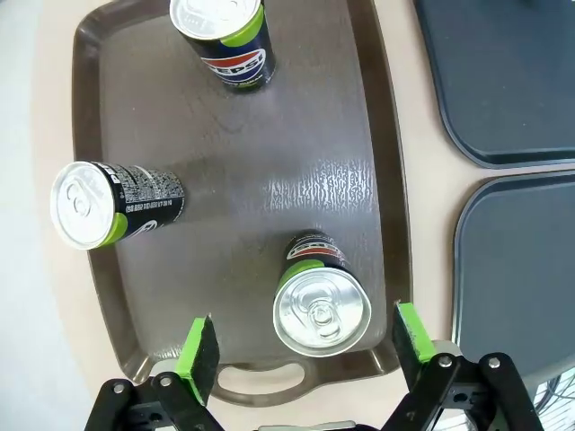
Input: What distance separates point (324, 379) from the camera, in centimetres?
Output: around 28.0 centimetres
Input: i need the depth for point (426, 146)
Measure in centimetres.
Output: around 26.8 centimetres
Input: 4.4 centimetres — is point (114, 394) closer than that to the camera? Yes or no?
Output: no
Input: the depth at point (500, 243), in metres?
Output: around 0.277 metres
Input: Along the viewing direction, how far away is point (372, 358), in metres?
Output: around 0.287 metres
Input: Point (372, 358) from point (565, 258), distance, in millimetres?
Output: around 258 millimetres
